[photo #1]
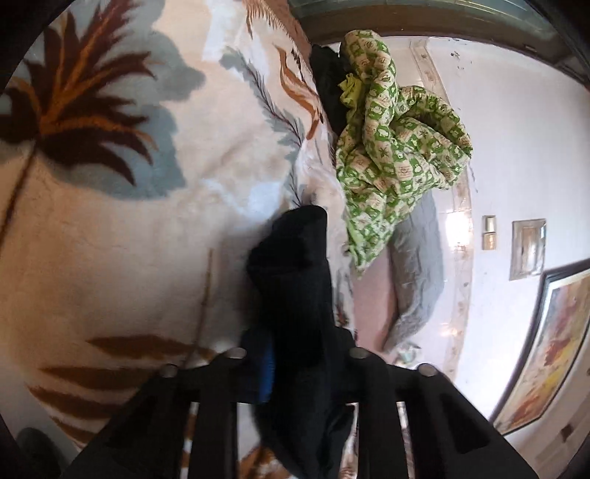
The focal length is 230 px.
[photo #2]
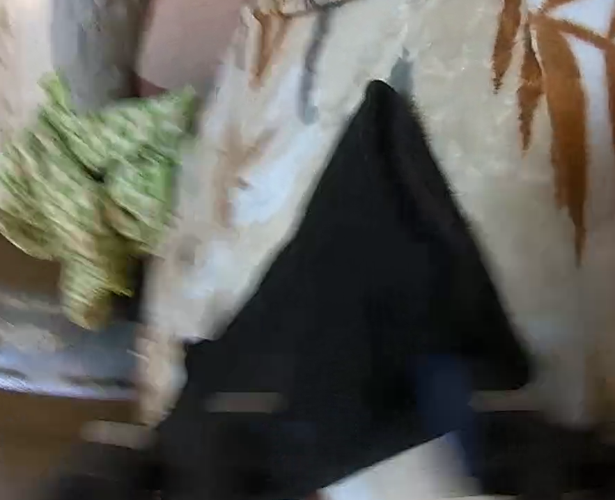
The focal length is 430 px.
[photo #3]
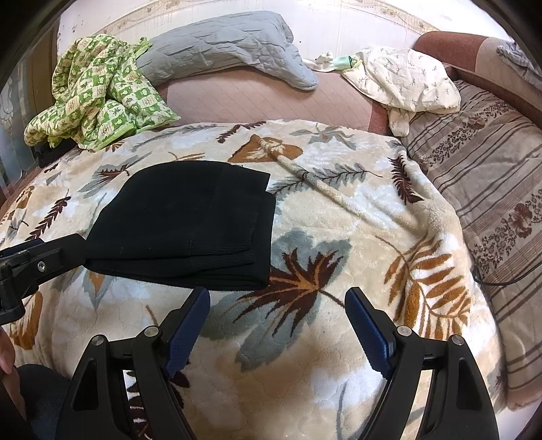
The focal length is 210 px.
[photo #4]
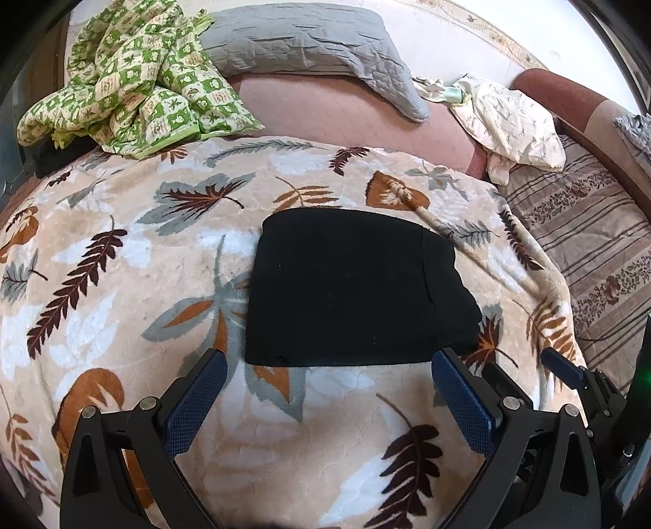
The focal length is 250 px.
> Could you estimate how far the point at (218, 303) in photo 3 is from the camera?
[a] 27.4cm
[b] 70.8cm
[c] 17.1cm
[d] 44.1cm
[c]
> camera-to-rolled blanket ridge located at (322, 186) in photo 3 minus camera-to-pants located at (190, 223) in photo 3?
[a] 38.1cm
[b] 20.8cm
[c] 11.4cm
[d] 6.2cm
[c]
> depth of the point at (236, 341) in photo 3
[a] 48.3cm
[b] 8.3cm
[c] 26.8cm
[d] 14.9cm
[d]
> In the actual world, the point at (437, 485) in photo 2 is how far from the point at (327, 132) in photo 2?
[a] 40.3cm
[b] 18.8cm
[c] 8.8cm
[b]
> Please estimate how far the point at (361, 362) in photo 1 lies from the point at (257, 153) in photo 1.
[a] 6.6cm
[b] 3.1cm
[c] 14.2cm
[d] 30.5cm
[c]
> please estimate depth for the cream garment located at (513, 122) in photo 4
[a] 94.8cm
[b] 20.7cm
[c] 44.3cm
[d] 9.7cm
[c]
